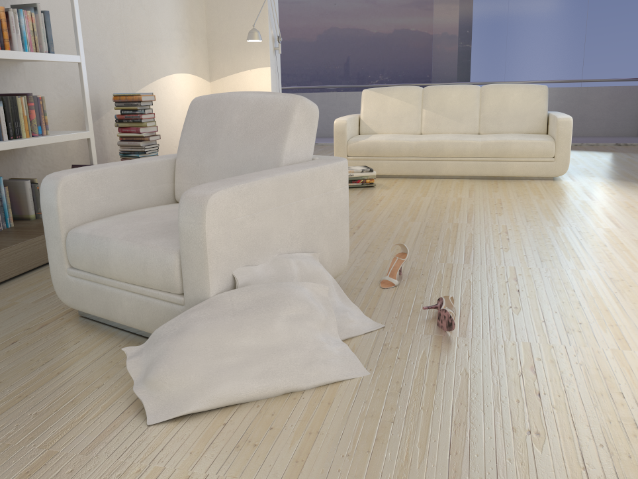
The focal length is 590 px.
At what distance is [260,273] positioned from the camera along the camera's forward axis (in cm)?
201

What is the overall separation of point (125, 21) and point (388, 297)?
368 centimetres

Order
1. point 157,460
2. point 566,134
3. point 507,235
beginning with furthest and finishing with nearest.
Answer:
point 566,134
point 507,235
point 157,460

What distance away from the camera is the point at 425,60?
568 inches

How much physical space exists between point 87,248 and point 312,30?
11.8 meters

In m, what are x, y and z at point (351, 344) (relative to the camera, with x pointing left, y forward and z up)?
(-0.11, 2.04, -0.37)

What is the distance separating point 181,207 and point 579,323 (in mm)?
1495

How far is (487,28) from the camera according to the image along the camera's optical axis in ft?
26.2

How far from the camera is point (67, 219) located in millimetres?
2273

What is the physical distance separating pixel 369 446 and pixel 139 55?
4.54 meters

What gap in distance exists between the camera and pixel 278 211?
6.85 feet

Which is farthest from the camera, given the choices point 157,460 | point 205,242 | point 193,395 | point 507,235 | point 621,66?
point 621,66

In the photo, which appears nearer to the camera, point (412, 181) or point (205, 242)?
point (205, 242)

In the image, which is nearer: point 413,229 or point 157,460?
point 157,460

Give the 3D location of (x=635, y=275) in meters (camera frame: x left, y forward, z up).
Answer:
(-1.46, 2.69, -0.16)

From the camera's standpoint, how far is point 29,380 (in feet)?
6.08

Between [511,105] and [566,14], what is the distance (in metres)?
2.89

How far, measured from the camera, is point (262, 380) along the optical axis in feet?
5.57

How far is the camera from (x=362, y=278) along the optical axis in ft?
9.00

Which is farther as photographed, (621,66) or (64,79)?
(621,66)

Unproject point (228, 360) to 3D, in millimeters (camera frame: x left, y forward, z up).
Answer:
(261, 1696, -349)

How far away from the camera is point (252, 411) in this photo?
1.64 m

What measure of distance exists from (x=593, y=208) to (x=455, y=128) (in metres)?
2.09
